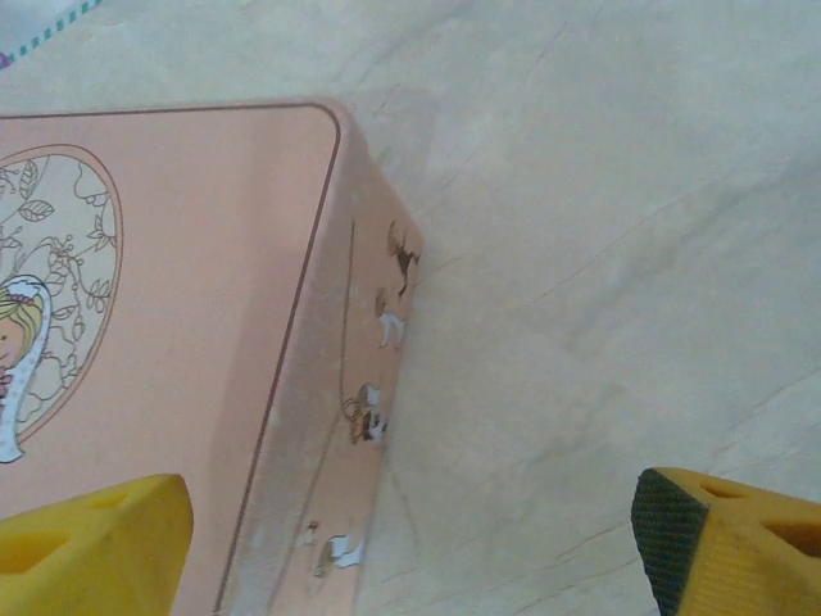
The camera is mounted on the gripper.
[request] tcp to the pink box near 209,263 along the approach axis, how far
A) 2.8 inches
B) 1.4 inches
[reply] A
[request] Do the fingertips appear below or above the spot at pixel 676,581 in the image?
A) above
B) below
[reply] A
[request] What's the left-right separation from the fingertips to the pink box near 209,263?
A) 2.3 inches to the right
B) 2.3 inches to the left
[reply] B
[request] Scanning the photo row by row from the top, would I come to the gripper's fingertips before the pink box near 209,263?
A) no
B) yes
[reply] A
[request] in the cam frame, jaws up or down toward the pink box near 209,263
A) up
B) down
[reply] A
